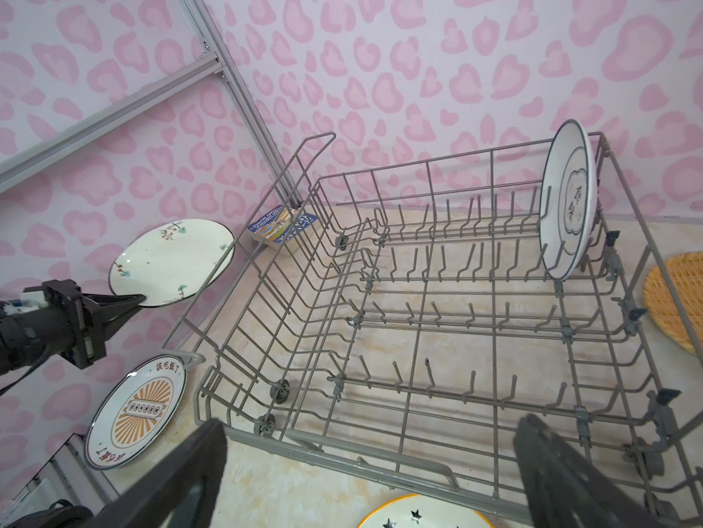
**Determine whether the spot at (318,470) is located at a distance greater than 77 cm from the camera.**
No.

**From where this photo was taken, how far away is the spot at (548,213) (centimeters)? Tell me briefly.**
45.9 cm or so.

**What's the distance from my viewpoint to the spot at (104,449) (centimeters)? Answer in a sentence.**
I'd say 54.8 cm.

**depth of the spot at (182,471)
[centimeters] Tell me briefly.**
Close to 8.0 cm.

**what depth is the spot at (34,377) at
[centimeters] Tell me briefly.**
Roughly 56.5 cm.

